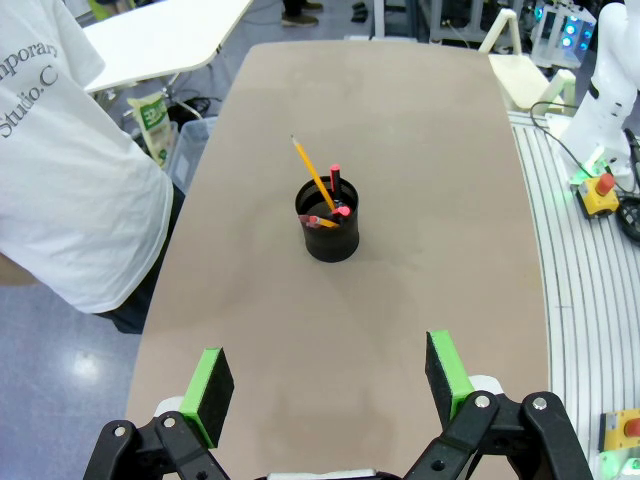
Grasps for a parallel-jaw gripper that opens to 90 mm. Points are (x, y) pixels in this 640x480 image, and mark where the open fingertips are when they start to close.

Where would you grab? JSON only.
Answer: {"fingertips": [[300, 234], [341, 201]]}

